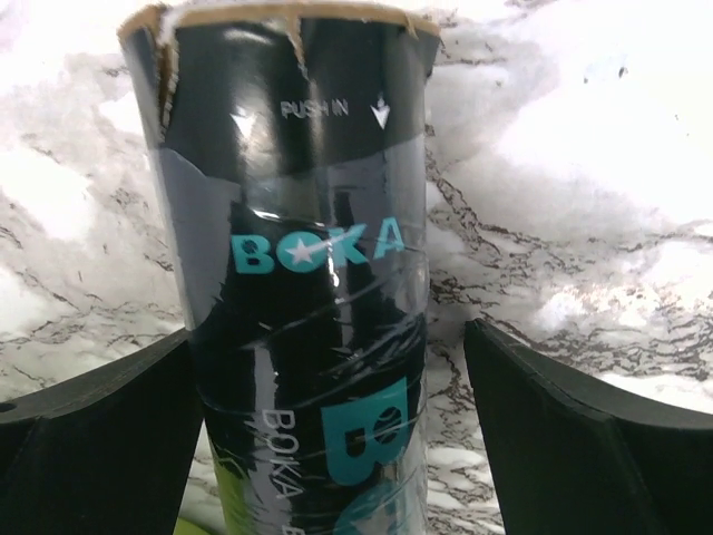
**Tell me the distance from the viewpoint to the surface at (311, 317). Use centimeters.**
About 8.8 cm.

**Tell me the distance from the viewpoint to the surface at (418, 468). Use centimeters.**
About 12.0 cm.

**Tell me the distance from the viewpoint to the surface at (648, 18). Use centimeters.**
About 11.4 cm.

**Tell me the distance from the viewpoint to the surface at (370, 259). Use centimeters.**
About 8.9 cm.

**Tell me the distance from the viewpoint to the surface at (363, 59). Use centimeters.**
About 7.7 cm.

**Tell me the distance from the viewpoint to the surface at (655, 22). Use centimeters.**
About 11.5 cm.

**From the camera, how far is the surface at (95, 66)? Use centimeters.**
About 14.5 cm.

